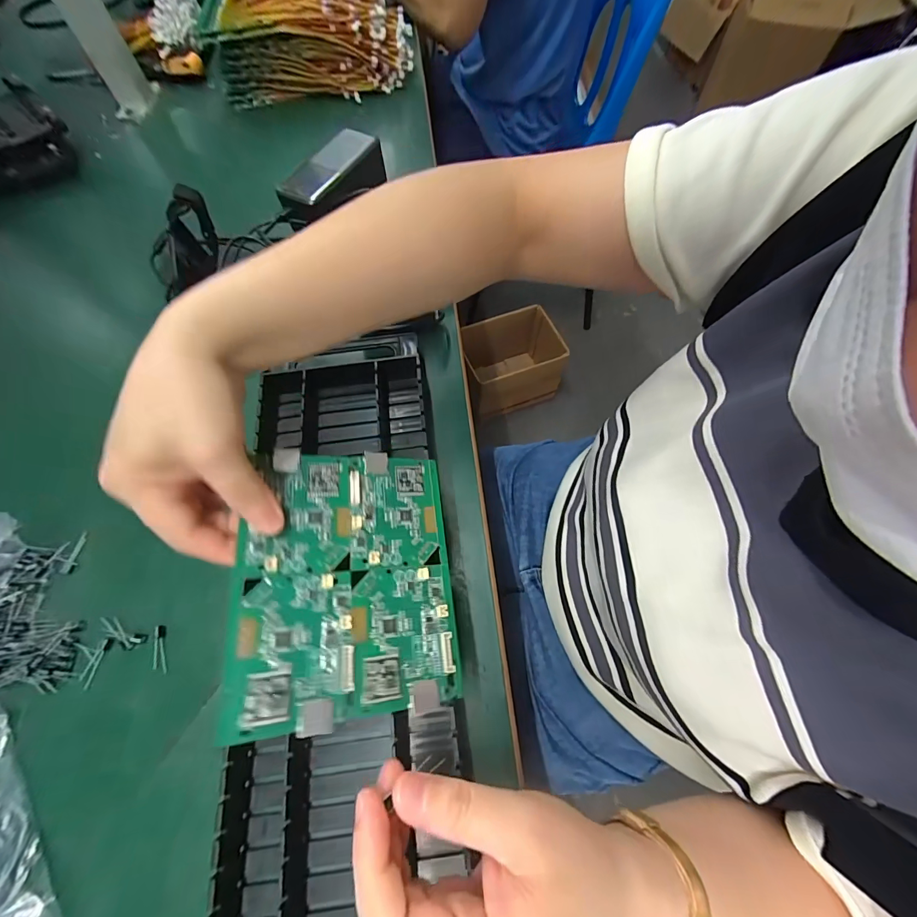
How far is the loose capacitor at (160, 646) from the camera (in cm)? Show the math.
Opposite edges: (162, 625), (162, 673)
Physical size: about 3.4 cm
Size in the image = 673 - 625 = 48 px
Focal length: about 400 px
Distance = focal length * physical size / size in the image = 400 * 3.4 / 48 = 28.3 cm
